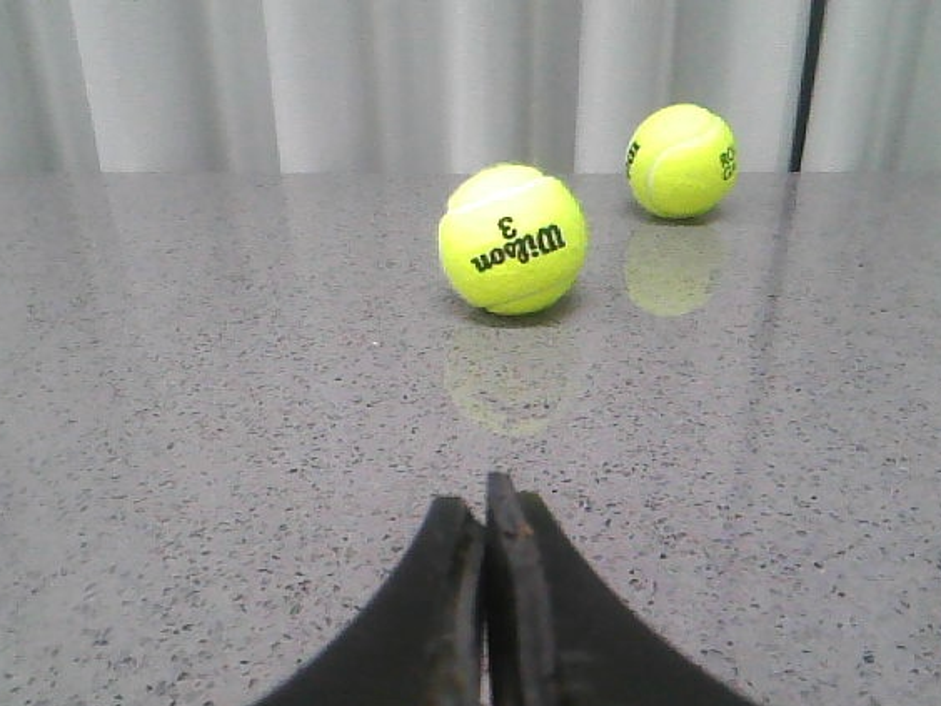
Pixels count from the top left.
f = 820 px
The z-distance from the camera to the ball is 36.4 cm.
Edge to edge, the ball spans 7.0 cm.
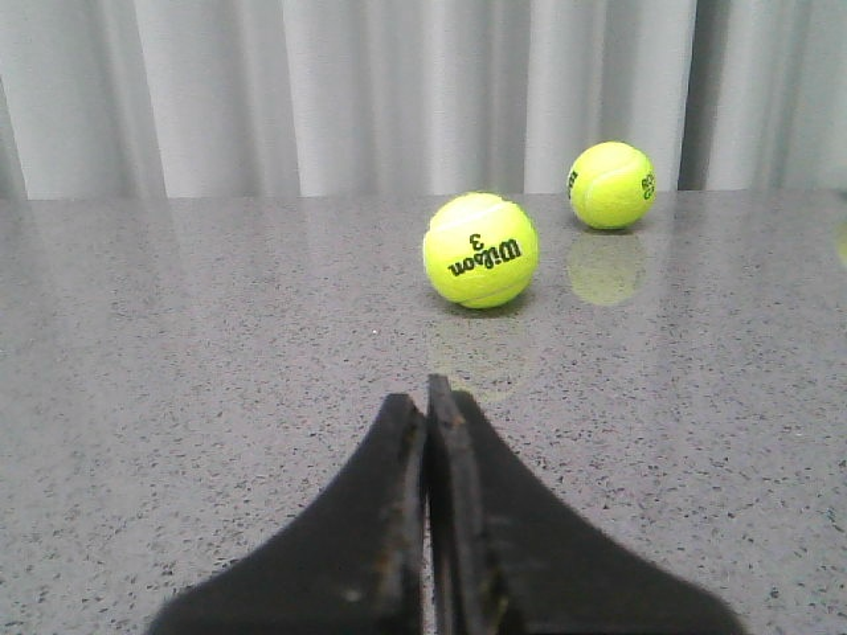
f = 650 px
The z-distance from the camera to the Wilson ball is 37.4 cm.
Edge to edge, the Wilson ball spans 7.0 cm.
